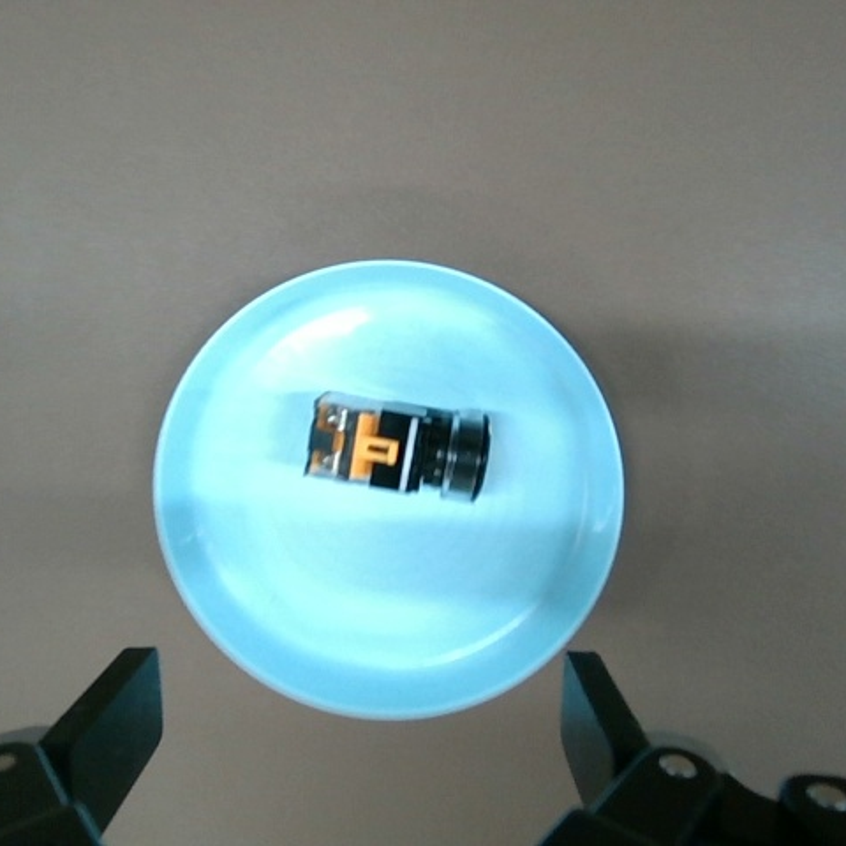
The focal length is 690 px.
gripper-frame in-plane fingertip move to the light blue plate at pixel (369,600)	0.5 centimetres left and 2.1 centimetres down.
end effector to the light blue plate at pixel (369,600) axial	12.6 centimetres.
